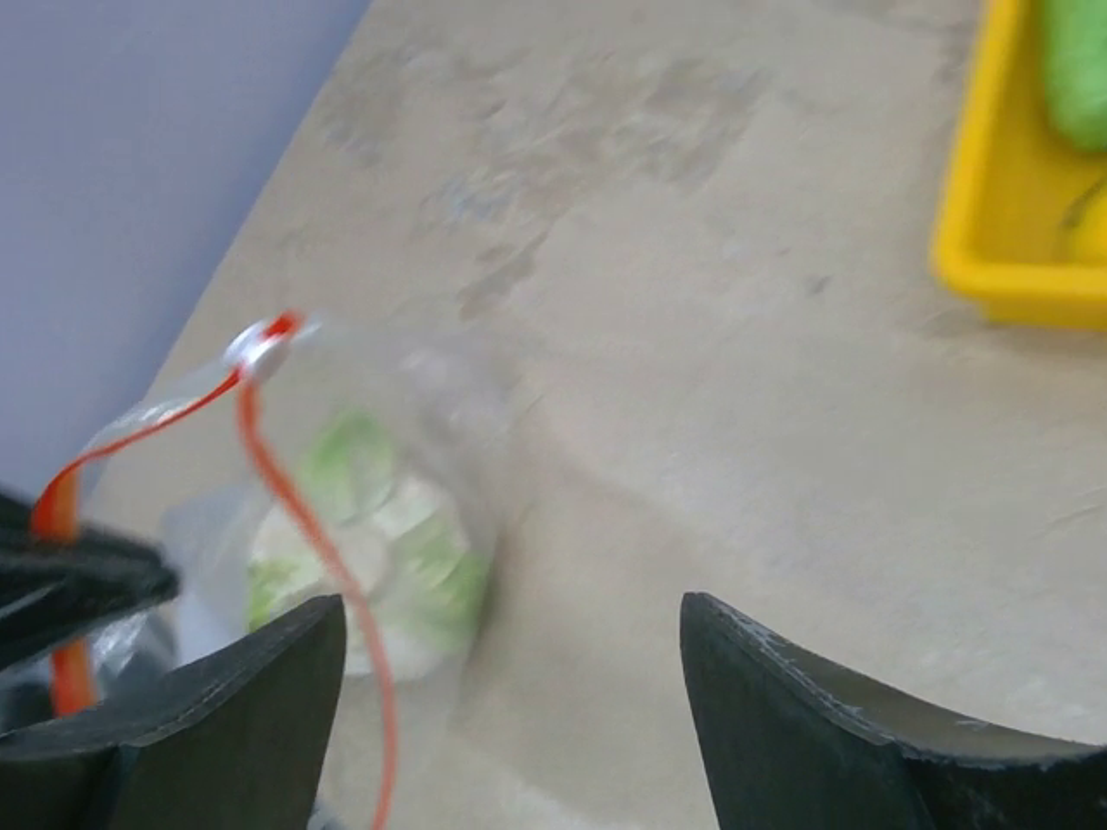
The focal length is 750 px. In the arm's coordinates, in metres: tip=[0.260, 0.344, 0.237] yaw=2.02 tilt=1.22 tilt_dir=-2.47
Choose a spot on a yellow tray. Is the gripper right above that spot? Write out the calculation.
Yellow tray: pixel (1021, 177)
Where the gripper would land: (772, 687)
Offset right in the image: about 0.141 m
Offset up in the image: about 0.202 m
Image right, in the arm's axes = (cos(yaw), sin(yaw)) = (cos(2.02), sin(2.02)) = (-0.434, 0.901)
Image up, in the arm's axes = (-sin(yaw), cos(yaw)) = (-0.901, -0.434)
Move = offset right * image right + offset up * image up = 0.141 * (-0.434, 0.901) + 0.202 * (-0.901, -0.434) = (-0.243, 0.039) m
Target = tip + move = (0.260, 0.344) + (-0.243, 0.039) = (0.017, 0.383) m
Distance to move = sqrt((-0.243)^2 + 0.039^2) = 0.246 m
Lined up (within 0.02 m)? 0.246 >= 0.02, so no
